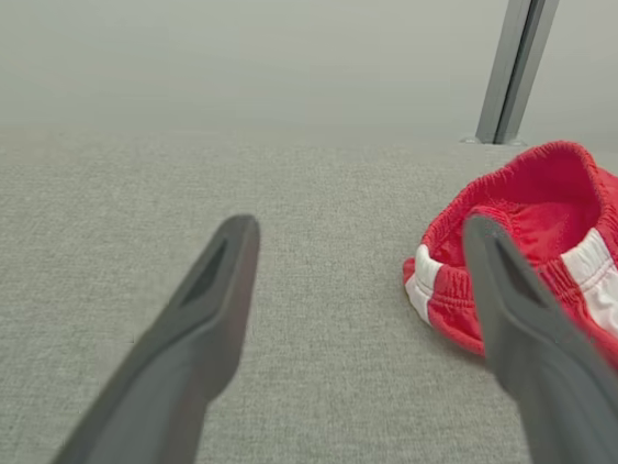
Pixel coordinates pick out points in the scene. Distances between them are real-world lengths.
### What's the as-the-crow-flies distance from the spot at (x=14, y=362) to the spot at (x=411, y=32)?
58cm

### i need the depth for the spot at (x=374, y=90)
71cm

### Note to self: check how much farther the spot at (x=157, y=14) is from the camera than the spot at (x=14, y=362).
42cm

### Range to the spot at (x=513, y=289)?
8cm

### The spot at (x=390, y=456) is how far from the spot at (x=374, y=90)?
58cm

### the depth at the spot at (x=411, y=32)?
66cm

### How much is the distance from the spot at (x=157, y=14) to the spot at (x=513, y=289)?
68cm

